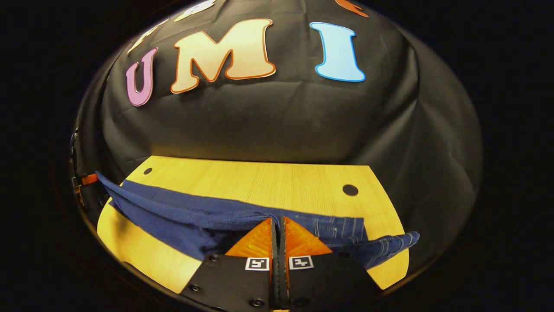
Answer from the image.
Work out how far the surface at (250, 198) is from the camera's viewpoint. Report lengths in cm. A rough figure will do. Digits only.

38

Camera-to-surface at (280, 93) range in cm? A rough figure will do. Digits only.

37

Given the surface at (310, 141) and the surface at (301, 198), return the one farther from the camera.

surface at (310, 141)

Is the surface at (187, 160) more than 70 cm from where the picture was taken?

Nope

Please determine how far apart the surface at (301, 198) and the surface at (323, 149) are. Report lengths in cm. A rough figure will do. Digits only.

23

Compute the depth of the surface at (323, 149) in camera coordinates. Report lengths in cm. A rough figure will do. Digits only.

50

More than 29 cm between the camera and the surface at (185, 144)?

Yep

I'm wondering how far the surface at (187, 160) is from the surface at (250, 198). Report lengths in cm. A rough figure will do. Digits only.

38

